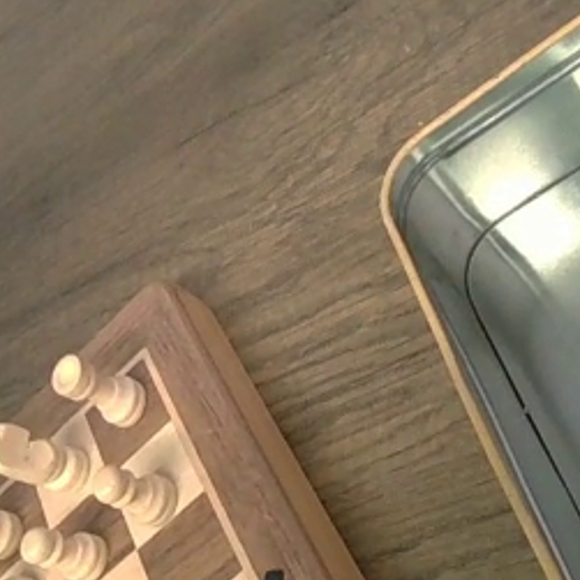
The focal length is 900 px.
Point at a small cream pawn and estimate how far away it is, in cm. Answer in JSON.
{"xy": [79, 553], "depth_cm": 28.8}
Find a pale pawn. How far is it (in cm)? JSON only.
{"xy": [146, 495], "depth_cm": 28.5}
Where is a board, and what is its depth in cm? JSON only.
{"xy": [248, 518], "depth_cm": 26.1}
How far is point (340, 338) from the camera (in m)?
0.296
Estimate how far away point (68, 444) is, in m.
0.324
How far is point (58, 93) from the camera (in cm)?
47.3
